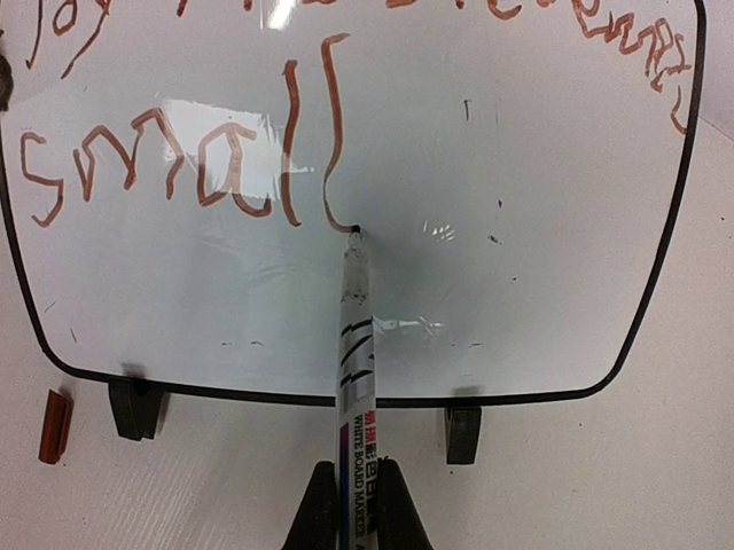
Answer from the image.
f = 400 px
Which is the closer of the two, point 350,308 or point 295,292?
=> Point 350,308 is closer.
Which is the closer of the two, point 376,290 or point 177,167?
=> Point 177,167 is closer.
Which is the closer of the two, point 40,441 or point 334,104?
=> Point 334,104 is closer.
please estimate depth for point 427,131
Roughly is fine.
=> It's roughly 121 mm from the lens.
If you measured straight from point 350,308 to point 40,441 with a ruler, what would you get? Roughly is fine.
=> Around 197 mm.
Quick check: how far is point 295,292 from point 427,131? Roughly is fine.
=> Looks like 74 mm.
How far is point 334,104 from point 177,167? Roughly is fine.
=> Just about 58 mm.
